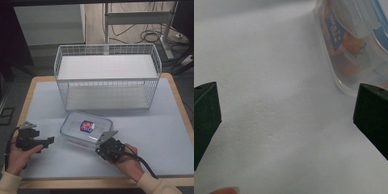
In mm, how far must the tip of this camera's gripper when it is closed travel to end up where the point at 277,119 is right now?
38

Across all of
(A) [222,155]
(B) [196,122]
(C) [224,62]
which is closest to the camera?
(B) [196,122]

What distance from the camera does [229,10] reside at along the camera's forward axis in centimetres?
16.9

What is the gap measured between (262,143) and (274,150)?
0.01 metres

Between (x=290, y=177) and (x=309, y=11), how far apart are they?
0.17 meters

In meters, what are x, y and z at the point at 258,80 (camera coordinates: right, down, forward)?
(-0.028, -0.014, 0.147)

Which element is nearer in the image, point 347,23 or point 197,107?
point 197,107

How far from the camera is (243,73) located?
145 mm

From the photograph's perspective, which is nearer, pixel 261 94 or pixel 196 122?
pixel 196 122

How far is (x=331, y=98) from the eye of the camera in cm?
16.1

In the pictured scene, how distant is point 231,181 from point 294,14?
172 millimetres

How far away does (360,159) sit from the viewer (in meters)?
0.14

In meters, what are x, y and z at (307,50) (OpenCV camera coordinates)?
(0.016, -0.046, 0.176)

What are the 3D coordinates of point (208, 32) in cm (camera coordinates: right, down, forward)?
(-7.4, -5.8, 15.1)

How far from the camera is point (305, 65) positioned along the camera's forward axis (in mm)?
167

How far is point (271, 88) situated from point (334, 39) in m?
0.08

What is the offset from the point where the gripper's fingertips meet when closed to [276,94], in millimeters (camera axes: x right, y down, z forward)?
(-7, 2, 39)

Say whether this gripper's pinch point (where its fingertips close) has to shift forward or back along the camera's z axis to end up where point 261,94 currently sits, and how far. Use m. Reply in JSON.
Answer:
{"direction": "forward", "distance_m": 0.034}

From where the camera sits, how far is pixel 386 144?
8.5 cm

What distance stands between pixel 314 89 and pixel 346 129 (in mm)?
43

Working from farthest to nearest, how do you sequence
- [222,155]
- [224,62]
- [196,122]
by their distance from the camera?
[224,62], [222,155], [196,122]

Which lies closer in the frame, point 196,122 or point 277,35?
point 196,122

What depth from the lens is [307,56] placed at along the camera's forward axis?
0.17 meters

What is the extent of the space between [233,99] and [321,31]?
12.1 centimetres

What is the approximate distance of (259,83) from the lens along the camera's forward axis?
0.477 ft

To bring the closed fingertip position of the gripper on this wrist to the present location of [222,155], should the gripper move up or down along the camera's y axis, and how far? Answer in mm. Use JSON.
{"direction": "down", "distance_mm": 44}

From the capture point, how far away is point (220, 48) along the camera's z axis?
0.487 feet
